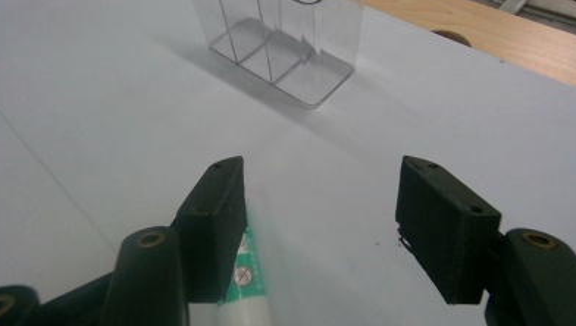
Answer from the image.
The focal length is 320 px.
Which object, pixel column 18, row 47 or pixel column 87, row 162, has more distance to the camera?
Pixel column 18, row 47.
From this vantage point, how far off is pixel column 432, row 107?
23.7 cm.
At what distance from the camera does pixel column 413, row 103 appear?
24.1 cm.
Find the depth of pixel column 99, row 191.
22.0 cm.
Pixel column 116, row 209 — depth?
21.1 cm.
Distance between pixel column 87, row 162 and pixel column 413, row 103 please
24.6 cm.
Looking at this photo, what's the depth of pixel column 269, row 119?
24.3 cm.
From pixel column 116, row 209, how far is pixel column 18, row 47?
24.1 cm.
